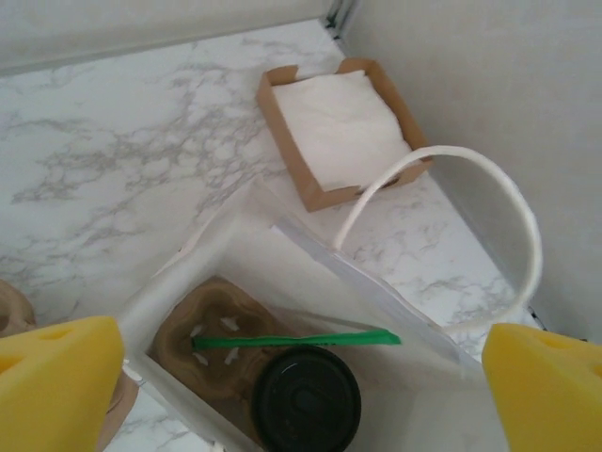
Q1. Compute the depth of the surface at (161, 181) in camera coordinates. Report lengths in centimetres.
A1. 46.9 centimetres

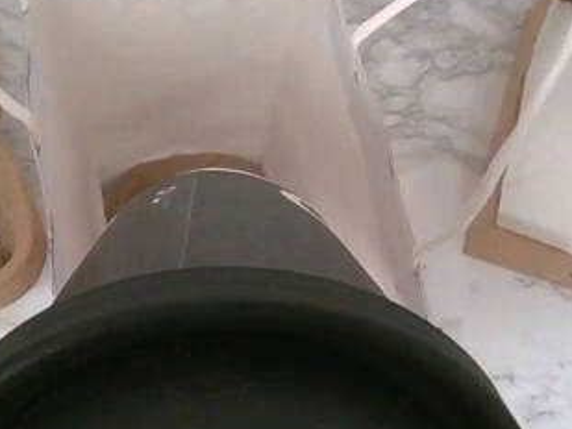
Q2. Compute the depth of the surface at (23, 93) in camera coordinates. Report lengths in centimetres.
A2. 53.4 centimetres

